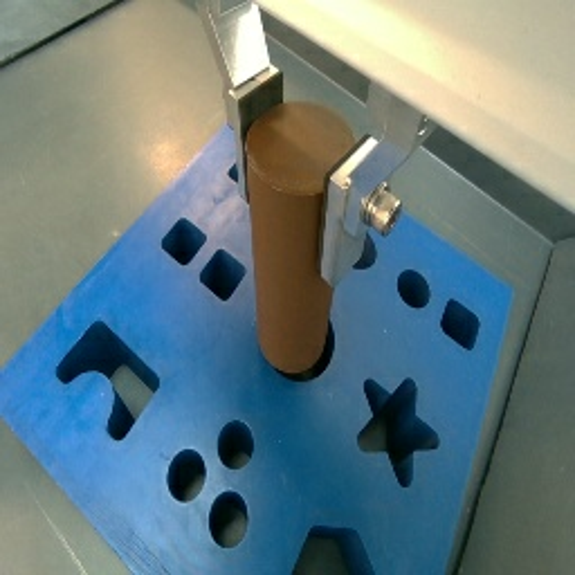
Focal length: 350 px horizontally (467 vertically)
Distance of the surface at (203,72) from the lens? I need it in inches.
Roughly 15.1 in.

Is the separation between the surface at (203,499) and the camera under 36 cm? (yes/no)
yes

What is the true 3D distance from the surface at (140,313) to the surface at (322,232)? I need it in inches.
Looks like 5.1 in.

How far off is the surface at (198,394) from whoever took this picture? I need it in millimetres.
Approximately 190 mm.

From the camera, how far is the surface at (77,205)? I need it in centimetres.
I'd say 29.7 cm.

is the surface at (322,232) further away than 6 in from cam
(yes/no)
no

